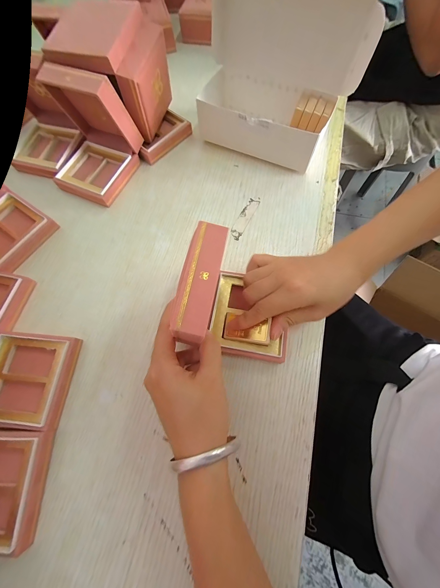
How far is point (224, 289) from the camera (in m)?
0.172
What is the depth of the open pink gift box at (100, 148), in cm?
30.7
